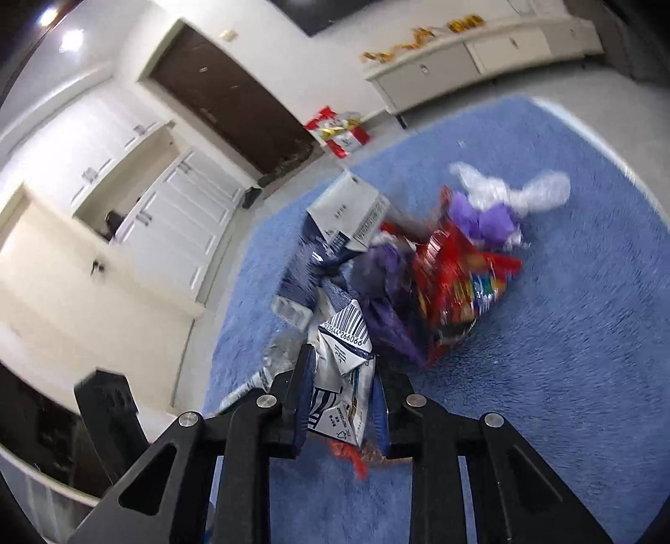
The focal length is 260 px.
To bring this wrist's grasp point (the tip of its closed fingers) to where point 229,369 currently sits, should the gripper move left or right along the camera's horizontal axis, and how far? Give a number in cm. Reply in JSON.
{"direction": "left", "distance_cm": 14.7}

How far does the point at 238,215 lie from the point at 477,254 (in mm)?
2606

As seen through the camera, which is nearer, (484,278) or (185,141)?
(484,278)

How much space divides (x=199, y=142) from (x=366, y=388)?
288.2cm

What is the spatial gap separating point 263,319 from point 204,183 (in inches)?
94.85

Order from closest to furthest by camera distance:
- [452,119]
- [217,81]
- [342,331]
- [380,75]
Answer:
[342,331] < [452,119] < [380,75] < [217,81]

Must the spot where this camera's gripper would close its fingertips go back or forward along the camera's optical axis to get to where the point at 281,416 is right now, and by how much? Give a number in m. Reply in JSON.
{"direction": "back", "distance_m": 0.054}

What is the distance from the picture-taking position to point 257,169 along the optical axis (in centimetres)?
257.0

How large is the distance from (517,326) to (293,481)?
0.208 meters

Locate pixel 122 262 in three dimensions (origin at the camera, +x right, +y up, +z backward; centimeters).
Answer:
(-153.2, 16.5, -133.1)

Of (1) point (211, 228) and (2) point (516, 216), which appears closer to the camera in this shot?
(2) point (516, 216)

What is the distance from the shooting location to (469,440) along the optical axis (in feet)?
0.205

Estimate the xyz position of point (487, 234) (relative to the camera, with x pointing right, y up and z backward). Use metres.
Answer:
(0.094, 0.033, -0.145)

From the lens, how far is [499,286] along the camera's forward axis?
13.8 centimetres

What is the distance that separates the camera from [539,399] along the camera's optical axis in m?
0.102

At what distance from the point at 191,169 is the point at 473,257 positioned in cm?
264.9

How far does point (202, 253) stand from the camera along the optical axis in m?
1.942

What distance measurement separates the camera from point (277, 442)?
0.213ft

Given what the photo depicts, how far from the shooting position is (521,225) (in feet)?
0.516

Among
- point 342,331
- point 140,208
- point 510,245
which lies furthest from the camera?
point 140,208

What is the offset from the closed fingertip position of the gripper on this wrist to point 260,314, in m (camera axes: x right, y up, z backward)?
(-0.104, 0.000, -0.189)

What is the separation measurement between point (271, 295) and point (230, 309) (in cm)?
11.1

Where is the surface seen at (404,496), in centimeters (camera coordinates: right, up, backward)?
(4.0, -13.2, -11.8)

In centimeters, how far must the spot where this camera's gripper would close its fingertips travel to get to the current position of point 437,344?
6.1

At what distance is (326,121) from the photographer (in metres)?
1.423

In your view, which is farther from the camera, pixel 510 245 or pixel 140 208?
pixel 140 208

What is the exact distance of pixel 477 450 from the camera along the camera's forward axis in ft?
0.200
